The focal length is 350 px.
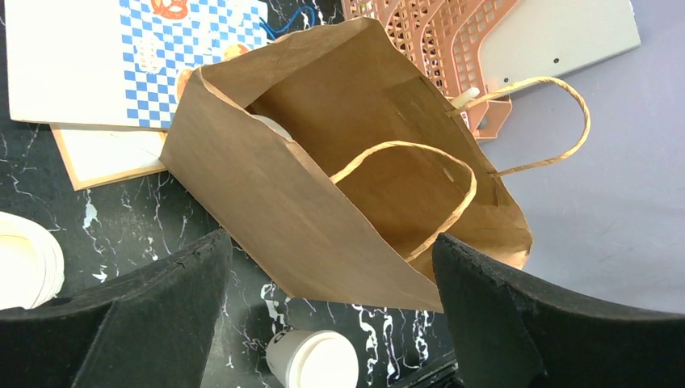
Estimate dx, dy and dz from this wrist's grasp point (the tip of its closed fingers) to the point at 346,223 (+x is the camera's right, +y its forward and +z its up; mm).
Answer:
(9, 67, 2)

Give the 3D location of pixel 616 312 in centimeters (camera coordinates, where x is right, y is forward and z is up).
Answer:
(5.1, 6.3, -2.1)

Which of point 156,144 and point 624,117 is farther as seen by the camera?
point 624,117

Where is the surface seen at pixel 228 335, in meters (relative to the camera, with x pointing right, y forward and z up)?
(-0.140, 0.450, -0.179)

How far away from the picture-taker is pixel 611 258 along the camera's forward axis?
0.625m

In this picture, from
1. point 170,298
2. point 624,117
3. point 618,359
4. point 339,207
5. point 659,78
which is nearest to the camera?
point 618,359

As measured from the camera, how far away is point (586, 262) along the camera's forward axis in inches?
25.96

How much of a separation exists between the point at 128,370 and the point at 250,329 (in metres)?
0.421

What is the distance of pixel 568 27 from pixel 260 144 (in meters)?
0.657

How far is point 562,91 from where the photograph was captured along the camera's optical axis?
658 millimetres

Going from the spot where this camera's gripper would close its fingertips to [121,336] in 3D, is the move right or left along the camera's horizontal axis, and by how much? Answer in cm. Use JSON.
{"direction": "left", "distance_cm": 4.3}

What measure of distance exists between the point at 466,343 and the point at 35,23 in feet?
1.667

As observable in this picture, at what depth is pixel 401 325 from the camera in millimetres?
599

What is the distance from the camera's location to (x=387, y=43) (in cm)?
23.0

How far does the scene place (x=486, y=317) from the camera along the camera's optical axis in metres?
0.096

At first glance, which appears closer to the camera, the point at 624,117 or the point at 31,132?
the point at 31,132

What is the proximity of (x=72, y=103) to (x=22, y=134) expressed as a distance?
0.200ft

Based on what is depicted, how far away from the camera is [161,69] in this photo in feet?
1.418

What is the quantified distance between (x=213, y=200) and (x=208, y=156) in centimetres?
11.3

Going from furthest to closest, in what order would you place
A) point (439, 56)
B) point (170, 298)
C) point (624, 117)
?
point (439, 56) → point (624, 117) → point (170, 298)

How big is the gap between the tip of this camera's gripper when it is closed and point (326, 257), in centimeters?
13.7

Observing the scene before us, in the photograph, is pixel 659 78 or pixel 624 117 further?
pixel 624 117

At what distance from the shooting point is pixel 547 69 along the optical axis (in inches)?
24.70

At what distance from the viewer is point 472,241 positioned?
0.366 m

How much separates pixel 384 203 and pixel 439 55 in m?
0.461

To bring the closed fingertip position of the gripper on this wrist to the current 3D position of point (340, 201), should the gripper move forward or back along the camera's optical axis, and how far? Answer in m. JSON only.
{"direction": "forward", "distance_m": 0.052}

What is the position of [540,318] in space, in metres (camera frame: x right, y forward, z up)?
(0.042, 0.071, -0.025)
